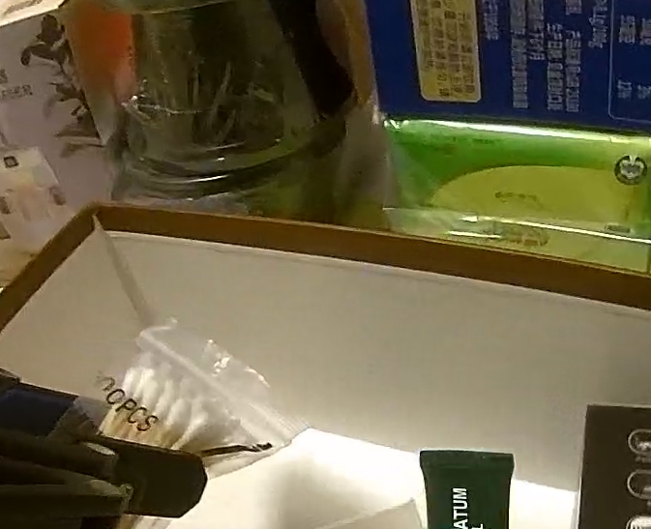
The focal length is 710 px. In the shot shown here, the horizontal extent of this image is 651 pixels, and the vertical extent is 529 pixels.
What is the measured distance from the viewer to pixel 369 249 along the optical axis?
0.770ft

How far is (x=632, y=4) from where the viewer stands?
0.851 ft

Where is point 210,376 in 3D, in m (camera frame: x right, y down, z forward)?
(-0.035, 0.033, 0.215)

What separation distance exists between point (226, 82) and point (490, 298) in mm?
184

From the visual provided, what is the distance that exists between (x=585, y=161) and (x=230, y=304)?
0.542 feet

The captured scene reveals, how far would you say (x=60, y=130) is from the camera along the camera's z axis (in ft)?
1.260

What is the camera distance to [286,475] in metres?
0.303

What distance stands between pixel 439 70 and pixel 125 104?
0.179 m

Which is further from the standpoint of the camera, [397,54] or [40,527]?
[397,54]

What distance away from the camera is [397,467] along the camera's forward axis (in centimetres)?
29.2

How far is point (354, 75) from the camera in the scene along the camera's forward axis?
36.5cm

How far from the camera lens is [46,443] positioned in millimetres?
134

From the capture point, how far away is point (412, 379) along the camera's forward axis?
0.262 metres

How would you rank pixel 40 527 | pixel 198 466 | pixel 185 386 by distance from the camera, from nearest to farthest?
pixel 40 527 → pixel 198 466 → pixel 185 386

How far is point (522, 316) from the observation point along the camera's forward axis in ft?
0.717

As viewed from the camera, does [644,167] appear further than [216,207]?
No

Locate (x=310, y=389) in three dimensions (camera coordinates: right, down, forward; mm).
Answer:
(-7, 51, 297)

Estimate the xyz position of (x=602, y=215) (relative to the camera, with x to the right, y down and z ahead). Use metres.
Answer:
(0.126, -0.026, 0.318)

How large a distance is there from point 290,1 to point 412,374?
0.192m

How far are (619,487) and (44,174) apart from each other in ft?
1.168

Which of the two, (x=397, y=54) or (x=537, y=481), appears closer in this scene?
(x=537, y=481)

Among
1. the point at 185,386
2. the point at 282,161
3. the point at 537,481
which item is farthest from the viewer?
the point at 282,161

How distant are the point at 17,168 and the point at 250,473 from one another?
23.6 centimetres
